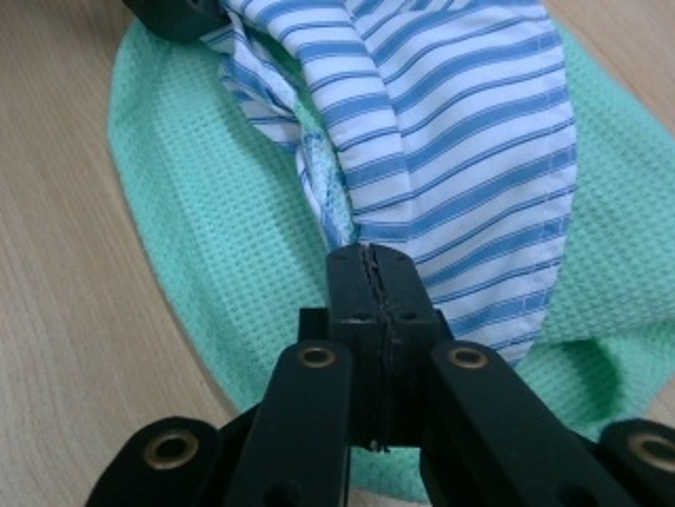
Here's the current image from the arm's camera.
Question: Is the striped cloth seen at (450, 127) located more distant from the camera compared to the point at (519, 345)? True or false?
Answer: True.

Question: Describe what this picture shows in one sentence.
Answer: A black gripper is over a blue and white striped cloth and a green textured cloth on a light wood-look surface.

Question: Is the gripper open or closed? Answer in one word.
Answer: Closed

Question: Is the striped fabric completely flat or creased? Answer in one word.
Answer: Creased

